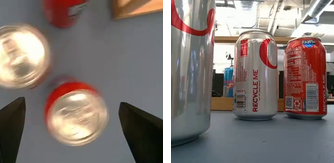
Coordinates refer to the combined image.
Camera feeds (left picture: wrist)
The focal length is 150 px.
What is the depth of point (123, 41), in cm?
25.5
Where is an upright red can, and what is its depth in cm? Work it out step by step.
Position in the image: (75, 112)
Endpoints: (55, 88), (94, 139)
Size in pixels = sqrt((94 - 55)^2 + (139 - 88)^2) = 64 px
Physical size: about 6.4 cm
Distance = focal length * physical size / size in pixels = 150 * 6.4 / 64 = 15.0 cm
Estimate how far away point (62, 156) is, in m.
0.27
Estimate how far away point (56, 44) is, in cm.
24.6
